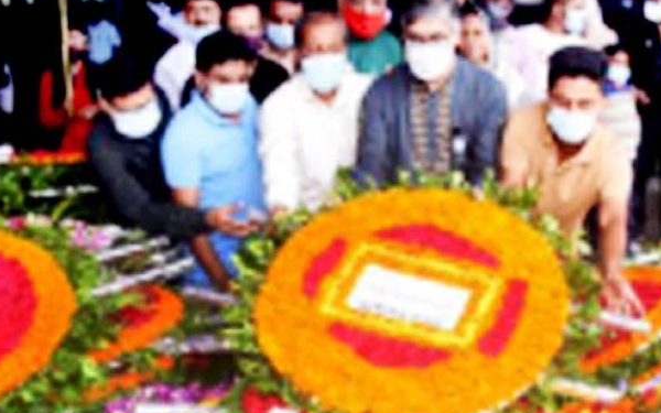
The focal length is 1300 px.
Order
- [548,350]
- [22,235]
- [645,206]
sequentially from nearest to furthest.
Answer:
[548,350], [22,235], [645,206]

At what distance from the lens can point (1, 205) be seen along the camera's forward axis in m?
5.18

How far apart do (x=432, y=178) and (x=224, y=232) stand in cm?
89

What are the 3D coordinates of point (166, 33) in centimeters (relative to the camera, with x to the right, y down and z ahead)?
(-113, -120, 908)

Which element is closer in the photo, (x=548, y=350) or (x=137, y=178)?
(x=548, y=350)

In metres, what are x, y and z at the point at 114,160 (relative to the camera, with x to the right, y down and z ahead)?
(-0.83, -0.18, 5.01)

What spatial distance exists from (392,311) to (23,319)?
120 cm

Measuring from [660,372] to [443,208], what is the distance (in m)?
1.02

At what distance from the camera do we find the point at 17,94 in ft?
29.4

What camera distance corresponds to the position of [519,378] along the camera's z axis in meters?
3.64

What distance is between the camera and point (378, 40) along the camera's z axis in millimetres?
6118

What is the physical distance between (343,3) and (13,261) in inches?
90.7

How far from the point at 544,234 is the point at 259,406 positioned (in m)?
1.09

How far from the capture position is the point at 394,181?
4.64 meters

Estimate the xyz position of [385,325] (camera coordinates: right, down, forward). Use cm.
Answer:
(16, 35, 380)

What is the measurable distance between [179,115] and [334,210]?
38.5 inches

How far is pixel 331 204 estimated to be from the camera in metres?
4.34

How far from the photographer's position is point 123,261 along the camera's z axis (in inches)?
191

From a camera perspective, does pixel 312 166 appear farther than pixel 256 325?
Yes

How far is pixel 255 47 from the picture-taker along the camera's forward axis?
6.16m

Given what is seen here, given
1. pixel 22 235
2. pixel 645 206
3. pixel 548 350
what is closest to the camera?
pixel 548 350

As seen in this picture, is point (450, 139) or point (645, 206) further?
point (645, 206)

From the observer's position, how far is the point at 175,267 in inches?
191
